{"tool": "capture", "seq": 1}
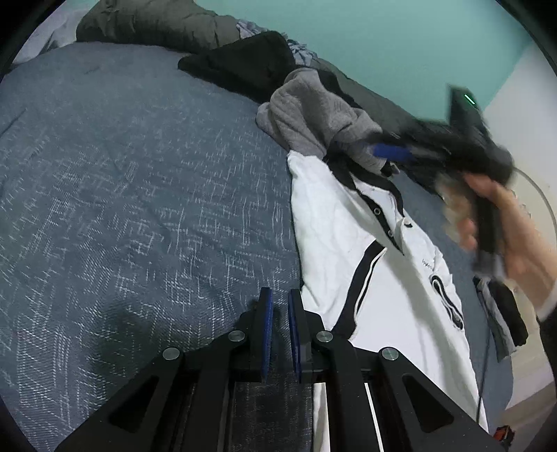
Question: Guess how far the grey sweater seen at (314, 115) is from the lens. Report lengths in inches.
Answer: 13.0

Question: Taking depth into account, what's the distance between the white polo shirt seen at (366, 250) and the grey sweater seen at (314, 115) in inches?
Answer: 9.6

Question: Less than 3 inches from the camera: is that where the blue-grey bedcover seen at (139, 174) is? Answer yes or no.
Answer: no

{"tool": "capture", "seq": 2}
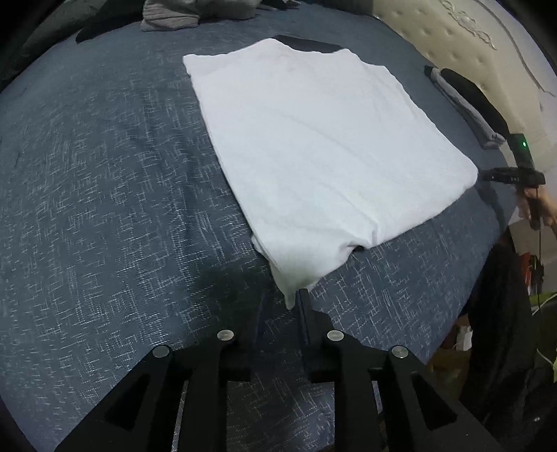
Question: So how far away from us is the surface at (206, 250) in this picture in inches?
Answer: 6.4

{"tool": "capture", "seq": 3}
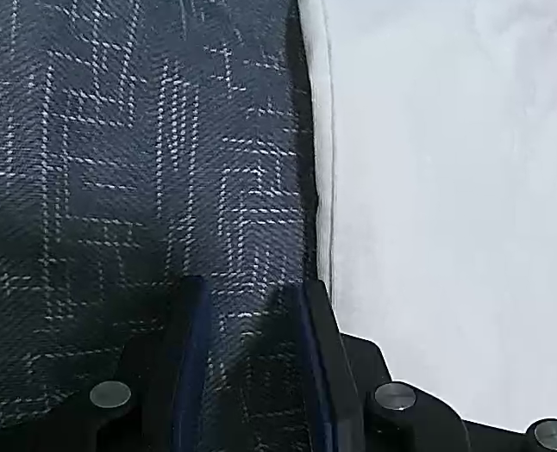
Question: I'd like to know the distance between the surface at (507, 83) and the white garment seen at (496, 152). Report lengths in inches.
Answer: 1.4

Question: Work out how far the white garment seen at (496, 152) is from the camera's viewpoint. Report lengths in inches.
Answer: 7.1

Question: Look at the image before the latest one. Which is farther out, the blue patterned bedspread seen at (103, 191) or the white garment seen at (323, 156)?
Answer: white garment

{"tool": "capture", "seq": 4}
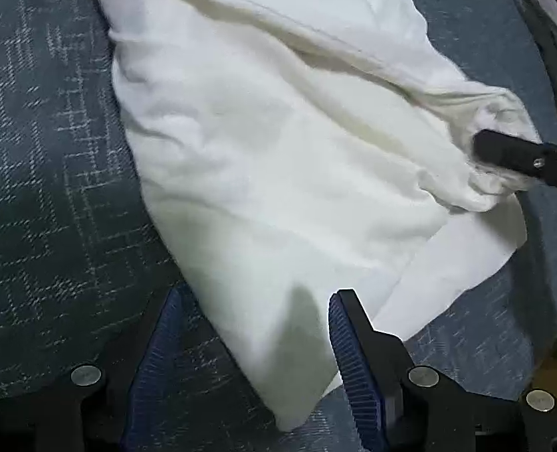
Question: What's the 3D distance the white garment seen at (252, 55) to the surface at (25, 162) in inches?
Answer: 4.4

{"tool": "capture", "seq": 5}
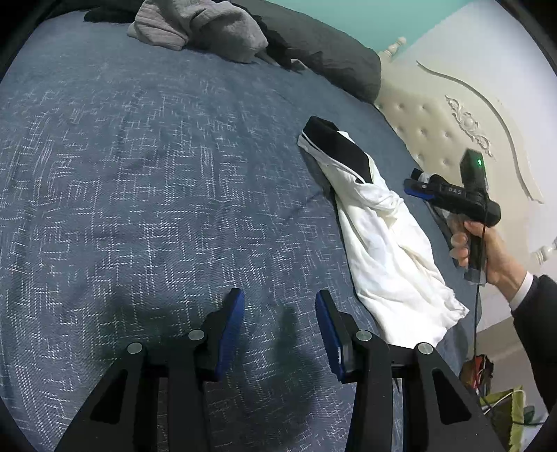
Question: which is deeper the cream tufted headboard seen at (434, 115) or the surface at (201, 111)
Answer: cream tufted headboard seen at (434, 115)

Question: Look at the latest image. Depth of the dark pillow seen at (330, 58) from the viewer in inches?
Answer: 30.7

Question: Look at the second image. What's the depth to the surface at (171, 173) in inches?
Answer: 6.7

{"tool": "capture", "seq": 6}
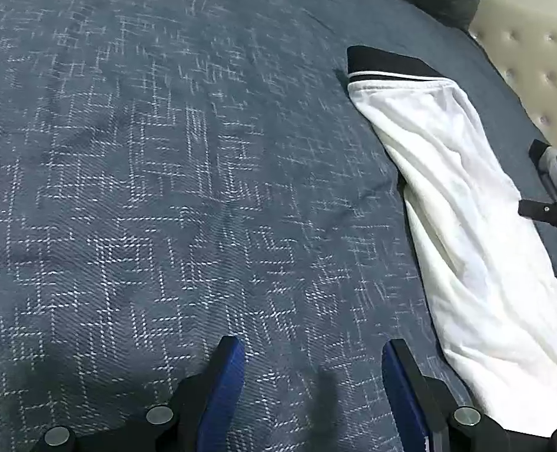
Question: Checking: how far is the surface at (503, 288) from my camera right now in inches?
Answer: 10.0

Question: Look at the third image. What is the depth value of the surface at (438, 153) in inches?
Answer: 6.3

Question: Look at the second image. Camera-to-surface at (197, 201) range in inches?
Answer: 6.8

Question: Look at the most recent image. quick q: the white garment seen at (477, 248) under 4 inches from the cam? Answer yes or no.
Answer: no

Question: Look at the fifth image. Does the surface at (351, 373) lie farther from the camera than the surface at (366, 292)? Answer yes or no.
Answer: no

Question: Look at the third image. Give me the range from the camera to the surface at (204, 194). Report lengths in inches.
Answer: 5.1

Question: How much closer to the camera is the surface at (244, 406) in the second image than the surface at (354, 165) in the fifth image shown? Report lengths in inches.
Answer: 5.2

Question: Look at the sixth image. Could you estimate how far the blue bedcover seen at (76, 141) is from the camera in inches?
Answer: 6.5

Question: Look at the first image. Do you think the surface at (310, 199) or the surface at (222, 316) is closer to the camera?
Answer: surface at (222, 316)

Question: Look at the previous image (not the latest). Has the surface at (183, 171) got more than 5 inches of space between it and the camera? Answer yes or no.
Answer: yes

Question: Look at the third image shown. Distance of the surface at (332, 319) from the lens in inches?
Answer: 4.5

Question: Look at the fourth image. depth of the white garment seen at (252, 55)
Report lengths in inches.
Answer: 6.9

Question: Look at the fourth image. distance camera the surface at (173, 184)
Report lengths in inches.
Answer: 6.4

